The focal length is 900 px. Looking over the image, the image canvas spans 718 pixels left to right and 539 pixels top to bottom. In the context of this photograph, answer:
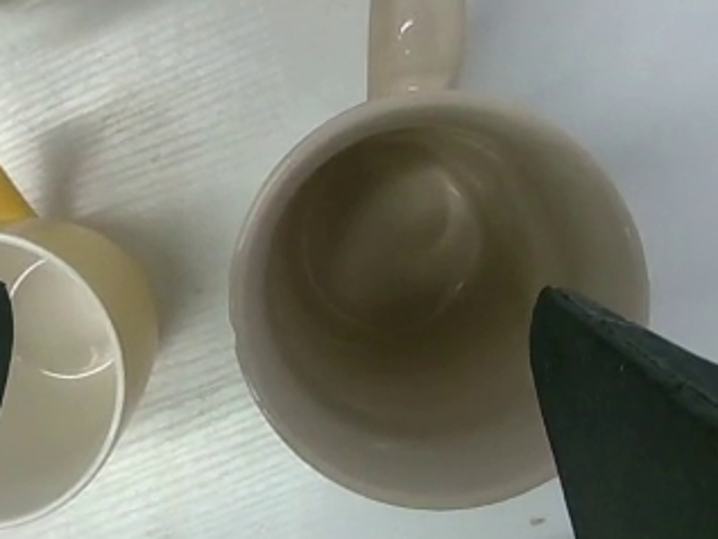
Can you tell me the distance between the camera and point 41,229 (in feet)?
0.808

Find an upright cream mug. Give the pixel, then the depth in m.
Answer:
(438, 302), 0.333 m

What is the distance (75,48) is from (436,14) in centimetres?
16.9

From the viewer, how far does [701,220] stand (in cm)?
34.1

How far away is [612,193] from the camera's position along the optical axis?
19.7 centimetres

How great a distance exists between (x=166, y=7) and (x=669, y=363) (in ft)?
0.853

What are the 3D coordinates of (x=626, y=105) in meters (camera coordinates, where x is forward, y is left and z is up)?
(0.334, -0.098, 0.061)

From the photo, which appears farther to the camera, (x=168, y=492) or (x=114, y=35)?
(x=168, y=492)

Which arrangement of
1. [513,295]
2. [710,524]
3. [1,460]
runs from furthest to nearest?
[513,295], [1,460], [710,524]

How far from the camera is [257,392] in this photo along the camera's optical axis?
0.196m

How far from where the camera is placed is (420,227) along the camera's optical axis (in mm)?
329

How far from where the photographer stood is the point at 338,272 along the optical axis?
1.081 feet

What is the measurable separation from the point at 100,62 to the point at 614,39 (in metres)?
0.191

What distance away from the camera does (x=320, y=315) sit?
320mm

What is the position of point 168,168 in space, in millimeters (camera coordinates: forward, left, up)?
(327, 71, 38)

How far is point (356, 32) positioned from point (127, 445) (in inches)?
6.99

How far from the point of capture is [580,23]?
32.9 cm
